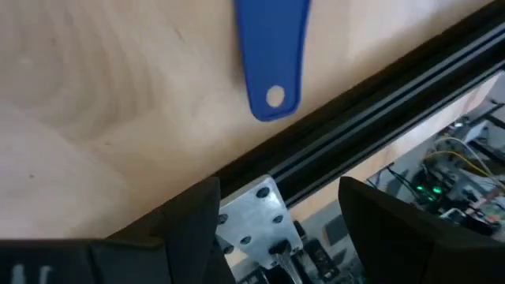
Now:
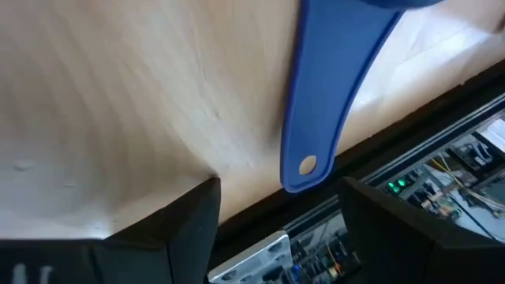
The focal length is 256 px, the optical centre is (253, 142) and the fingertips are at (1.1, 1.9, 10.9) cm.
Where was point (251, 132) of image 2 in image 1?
[215, 60]
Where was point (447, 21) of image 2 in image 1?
out of view
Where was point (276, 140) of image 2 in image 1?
[240, 73]
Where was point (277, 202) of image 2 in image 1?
[263, 148]
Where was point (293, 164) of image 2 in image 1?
[259, 93]
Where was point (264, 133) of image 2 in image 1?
[228, 64]
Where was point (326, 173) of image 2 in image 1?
[297, 105]
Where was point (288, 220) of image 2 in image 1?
[273, 164]
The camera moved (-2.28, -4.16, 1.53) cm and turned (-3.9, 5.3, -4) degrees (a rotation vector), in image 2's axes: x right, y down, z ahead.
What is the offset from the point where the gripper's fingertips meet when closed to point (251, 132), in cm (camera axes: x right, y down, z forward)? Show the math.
In image 1: (215, 60)
Lens distortion: small
Corrected for the turn = (215, 60) rotated by (3.9, -5.3, 4) degrees = (196, 35)
Shift in y = 35 - 132 = -97 px
Pixels from centre = 35 - 142 = -107 px
Depth = (focal length * move down - pixels from centre * move ahead) / shift = (256 * (-4.16) - (-107) * 1.53) / (-97) = (-1064.96 - (-163.71)) / (-97) = -901.25 / (-97) = 9.3 cm
Right of the camera = (x - centre x) * depth / focal length = (251 - 253) * 9.3 / 256 = -0.1 cm
Down from the camera = (y - centre y) * depth / focal length = (132 - 142) * 9.3 / 256 = -0.4 cm
Offset = (right, down, depth) - fingertips = (-0.1, -0.4, 9.3) - (1.1, 1.9, 10.9) = (-1.2, -2.3, -1.6) cm
Would the fingertips close on that exact spot? no
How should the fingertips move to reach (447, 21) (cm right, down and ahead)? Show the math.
In image 1: out of view, so can't triangulate
Depth ~ 10.0 cm
Right of the camera = (x - centre x) * depth / focal length = (447 - 253) * 10.0 / 256 = 7.6 cm
Down from the camera = (y - centre y) * depth / focal length = (21 - 142) * 10.0 / 256 = -4.7 cm
Offset = (right, down, depth) - fingertips = (7.6, -4.7, 10.0) - (1.1, 1.9, 10.9) = (6.5, -6.6, -0.9) cm
Would the fingertips close on that exact spot? no
